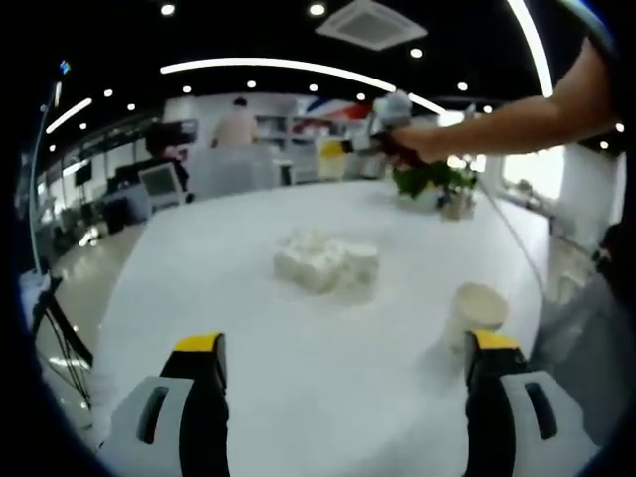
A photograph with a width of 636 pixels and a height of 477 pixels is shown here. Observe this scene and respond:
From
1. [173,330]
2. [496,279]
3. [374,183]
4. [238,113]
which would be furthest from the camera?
[238,113]

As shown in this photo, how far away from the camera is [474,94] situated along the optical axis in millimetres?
3179

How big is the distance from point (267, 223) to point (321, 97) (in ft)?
19.039

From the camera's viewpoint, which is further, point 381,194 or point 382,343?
point 381,194

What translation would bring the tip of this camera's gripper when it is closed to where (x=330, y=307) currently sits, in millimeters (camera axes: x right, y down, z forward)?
(-11, 46, 190)

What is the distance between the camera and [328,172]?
409 mm

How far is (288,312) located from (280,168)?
9.083ft

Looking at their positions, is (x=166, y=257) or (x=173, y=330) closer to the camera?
(x=173, y=330)

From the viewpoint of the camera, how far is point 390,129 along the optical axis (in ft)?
1.112

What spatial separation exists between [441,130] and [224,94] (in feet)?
17.562

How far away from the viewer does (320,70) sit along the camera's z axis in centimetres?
289.8

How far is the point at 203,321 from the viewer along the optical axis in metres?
0.256

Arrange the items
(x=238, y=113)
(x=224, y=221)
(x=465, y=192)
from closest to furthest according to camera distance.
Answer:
(x=224, y=221) < (x=465, y=192) < (x=238, y=113)

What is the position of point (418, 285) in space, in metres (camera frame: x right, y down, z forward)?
(0.149, 0.077, 0.372)

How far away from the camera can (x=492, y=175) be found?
4.150 metres

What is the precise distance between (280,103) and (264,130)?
2.783ft

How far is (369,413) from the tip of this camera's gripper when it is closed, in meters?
0.132

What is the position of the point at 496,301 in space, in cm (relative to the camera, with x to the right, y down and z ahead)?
(18.3, 6.6, 19.0)

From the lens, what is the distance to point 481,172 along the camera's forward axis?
173.11 inches

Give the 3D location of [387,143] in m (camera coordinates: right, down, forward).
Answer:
(0.085, -0.180, 0.341)

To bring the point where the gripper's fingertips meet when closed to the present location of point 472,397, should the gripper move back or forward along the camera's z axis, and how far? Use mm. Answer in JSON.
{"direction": "back", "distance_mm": 67}

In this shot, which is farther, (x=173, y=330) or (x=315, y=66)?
(x=315, y=66)

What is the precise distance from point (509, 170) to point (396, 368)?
18.801 feet

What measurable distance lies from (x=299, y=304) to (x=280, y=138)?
5319 mm

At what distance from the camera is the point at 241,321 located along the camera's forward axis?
270mm

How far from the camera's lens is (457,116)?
14.723 feet

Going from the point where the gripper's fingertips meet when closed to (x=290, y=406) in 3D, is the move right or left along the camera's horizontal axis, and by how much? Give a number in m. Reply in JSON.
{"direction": "left", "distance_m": 0.047}
